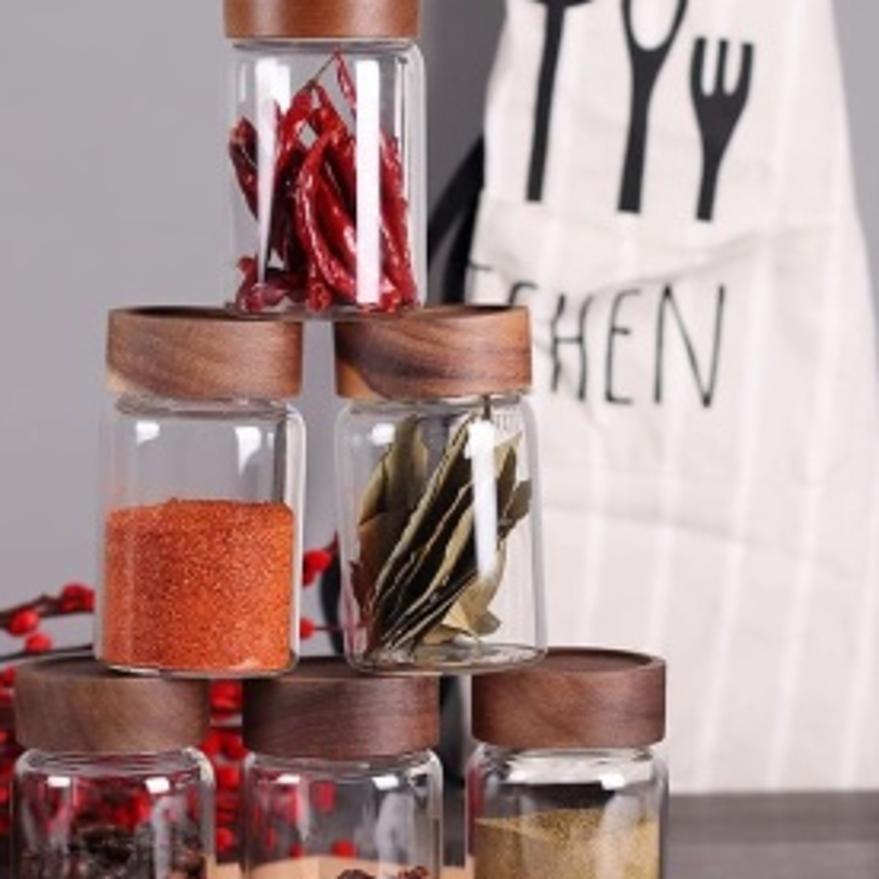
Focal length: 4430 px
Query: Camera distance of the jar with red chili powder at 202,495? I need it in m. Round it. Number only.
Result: 1.4
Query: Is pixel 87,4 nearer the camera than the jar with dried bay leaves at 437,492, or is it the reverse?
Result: jar with dried bay leaves at 437,492
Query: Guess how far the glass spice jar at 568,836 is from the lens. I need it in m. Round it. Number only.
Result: 1.3
